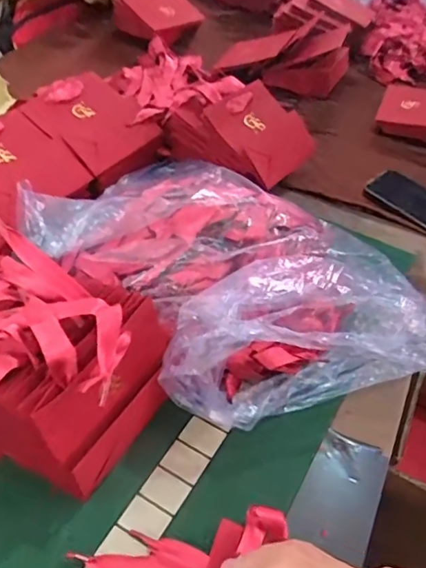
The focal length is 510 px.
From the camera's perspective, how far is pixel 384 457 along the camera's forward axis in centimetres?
49.2

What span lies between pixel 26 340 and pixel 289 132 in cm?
51.4

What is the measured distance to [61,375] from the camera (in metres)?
0.388

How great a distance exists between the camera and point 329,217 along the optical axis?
733mm

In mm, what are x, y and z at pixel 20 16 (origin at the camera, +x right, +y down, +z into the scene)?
(-446, -622, 1212)

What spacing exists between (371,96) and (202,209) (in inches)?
23.25

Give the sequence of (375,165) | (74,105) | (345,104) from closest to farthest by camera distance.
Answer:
(74,105) → (375,165) → (345,104)

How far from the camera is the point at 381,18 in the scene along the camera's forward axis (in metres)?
1.111

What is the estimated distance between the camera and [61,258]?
572mm

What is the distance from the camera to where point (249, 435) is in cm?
49.4

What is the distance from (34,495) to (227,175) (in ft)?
1.361

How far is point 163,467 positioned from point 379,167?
590mm

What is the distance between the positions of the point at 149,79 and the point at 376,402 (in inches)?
26.08

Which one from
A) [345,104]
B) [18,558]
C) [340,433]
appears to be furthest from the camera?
[345,104]

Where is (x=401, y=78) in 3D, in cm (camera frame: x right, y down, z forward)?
(38.2, -41.4, 101.8)

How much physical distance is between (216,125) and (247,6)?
757mm

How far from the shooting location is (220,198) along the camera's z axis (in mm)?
580

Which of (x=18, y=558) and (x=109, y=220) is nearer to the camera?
(x=18, y=558)

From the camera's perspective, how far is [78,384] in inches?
15.64

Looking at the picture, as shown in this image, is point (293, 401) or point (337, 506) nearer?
point (337, 506)

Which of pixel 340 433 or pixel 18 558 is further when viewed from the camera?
pixel 340 433

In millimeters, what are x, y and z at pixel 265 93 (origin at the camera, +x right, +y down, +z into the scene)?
(78, -280, 749)

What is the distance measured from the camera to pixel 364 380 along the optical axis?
538mm
